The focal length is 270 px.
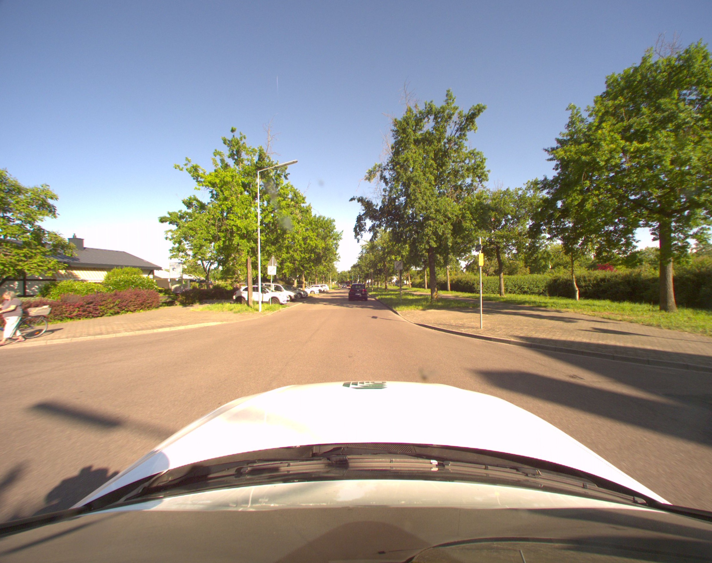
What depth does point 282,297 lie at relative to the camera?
801 inches

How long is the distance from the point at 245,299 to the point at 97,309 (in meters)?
8.28

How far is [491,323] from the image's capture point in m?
9.72

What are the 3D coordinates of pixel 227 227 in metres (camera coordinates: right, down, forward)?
(-7.02, -2.74, 14.02)

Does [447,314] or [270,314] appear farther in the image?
[270,314]

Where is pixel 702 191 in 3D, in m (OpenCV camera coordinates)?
(9.84, -2.50, 7.67)

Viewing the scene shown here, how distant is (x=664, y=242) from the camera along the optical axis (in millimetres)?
9780

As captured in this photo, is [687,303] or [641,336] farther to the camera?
[687,303]

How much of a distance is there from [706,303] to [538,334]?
14564 mm

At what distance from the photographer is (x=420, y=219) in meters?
15.4

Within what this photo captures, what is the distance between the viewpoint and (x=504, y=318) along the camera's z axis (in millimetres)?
10869

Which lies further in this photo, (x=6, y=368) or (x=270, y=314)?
(x=270, y=314)

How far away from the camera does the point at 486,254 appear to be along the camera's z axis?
25084 mm

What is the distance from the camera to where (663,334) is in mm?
7363

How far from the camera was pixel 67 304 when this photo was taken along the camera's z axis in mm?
11924

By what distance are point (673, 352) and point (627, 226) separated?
710 centimetres

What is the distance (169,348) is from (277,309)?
10342 mm

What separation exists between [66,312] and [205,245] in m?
6.29

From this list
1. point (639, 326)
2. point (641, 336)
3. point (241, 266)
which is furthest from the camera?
point (241, 266)

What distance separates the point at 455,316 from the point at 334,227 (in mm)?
23461

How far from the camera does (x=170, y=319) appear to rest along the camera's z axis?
12966 millimetres

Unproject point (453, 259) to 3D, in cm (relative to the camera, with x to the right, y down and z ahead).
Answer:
(1092, -233, 3130)

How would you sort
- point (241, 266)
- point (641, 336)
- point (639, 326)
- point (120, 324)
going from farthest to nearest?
1. point (241, 266)
2. point (120, 324)
3. point (639, 326)
4. point (641, 336)
